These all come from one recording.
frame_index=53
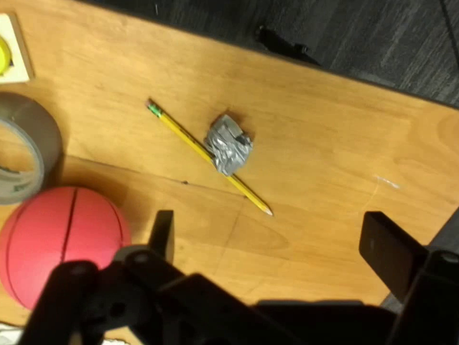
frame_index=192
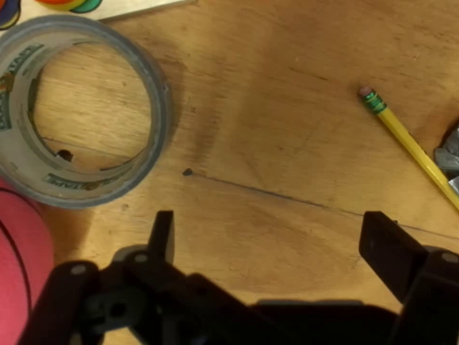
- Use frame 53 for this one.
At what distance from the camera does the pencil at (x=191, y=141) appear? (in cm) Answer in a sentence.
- Its depth is about 33.3 cm.
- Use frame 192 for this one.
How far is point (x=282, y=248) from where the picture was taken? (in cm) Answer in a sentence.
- The camera is 24.3 cm from point (x=282, y=248).
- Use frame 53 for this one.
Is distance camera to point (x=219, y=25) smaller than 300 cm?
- Yes
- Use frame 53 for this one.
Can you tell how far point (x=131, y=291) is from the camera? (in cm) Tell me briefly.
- Roughly 10.9 cm.
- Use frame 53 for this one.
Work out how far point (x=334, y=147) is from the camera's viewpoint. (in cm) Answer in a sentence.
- I'd estimate 35.5 cm.
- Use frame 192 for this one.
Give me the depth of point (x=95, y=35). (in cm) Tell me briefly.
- Approximately 15.1 cm.
